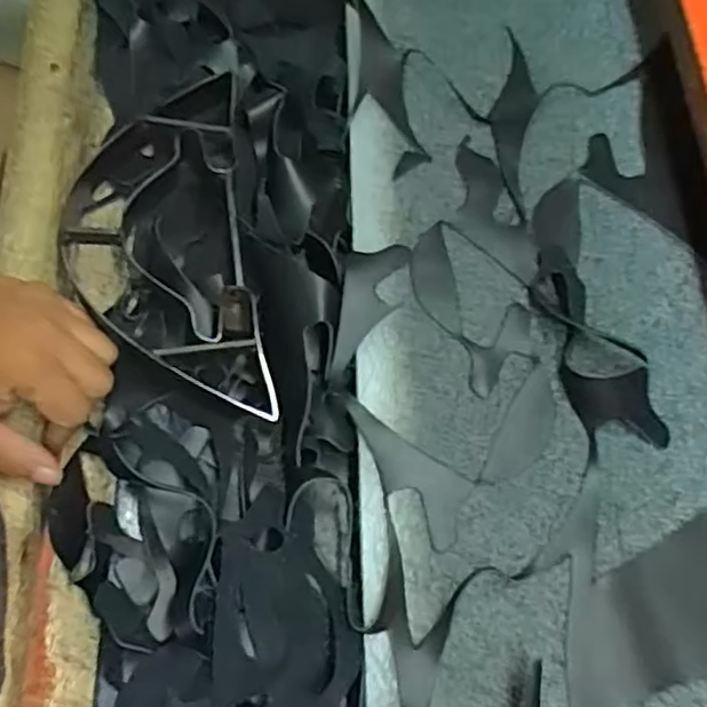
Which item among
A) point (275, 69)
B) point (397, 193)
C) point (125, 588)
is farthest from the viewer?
point (275, 69)

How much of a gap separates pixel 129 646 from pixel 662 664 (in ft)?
0.951

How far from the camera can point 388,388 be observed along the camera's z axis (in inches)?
18.01

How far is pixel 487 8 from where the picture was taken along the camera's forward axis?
1.859 ft

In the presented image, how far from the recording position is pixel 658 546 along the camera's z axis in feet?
1.390

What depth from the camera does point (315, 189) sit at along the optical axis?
1.750 feet

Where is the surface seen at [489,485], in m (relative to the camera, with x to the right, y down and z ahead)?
(0.080, 0.078, 0.434)

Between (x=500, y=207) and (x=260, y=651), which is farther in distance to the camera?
(x=500, y=207)

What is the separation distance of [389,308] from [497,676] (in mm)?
225

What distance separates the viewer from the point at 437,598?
409mm

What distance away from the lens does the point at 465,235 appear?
1.633 ft

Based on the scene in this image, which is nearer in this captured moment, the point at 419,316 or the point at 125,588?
the point at 125,588

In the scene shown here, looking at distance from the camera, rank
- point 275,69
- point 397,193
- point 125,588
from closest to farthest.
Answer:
point 125,588
point 397,193
point 275,69

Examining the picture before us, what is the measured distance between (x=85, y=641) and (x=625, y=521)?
31.7 centimetres

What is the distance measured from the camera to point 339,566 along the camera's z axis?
1.459ft

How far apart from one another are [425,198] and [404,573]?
9.81 inches

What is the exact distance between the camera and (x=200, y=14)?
55.5 centimetres

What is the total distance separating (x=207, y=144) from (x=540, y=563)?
1.144ft

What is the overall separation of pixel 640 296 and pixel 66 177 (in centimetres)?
39.7

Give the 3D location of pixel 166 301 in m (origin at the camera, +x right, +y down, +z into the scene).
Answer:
(-0.124, -0.034, 0.486)

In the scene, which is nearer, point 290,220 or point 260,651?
point 260,651

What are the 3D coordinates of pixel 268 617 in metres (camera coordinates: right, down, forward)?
(-0.048, 0.150, 0.417)

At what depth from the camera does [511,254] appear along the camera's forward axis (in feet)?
1.605
